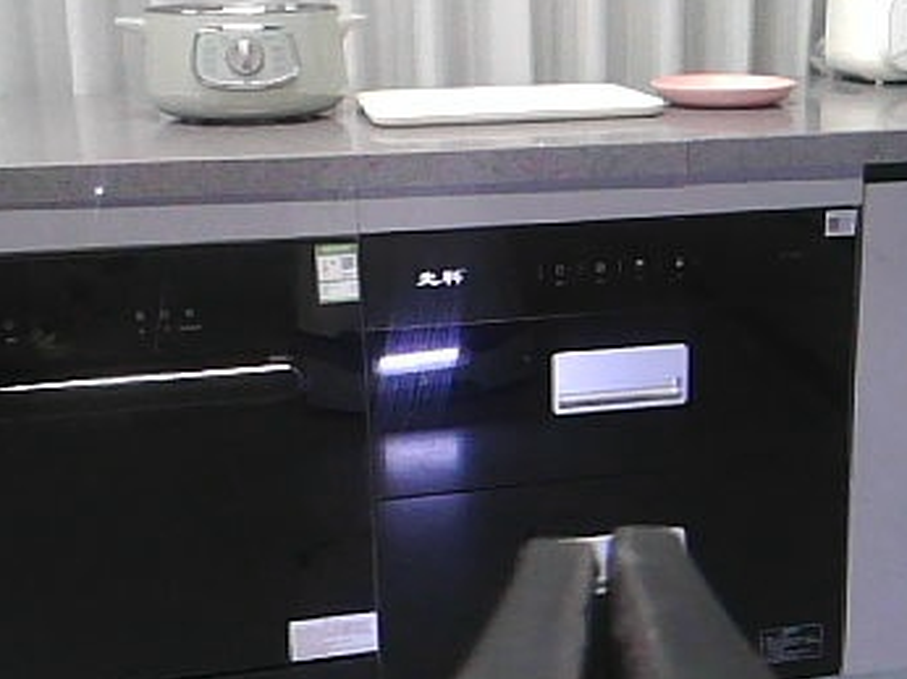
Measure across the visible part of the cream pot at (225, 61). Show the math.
Actual size: about 23.7 cm
Edges: (145, 61), (342, 61)
Size in the image = 342 - 145 = 197 px
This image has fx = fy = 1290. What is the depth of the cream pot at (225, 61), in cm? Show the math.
Distance = focal length * actual size / size in the image = 1290 * 23.7 / 197 = 155.2 cm
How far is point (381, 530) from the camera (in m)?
1.470
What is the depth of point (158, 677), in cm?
146.1
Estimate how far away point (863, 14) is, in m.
1.932
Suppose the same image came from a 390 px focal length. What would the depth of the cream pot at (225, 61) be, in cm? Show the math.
Distance = focal length * actual size / size in the image = 390 * 23.7 / 197 = 46.9 cm
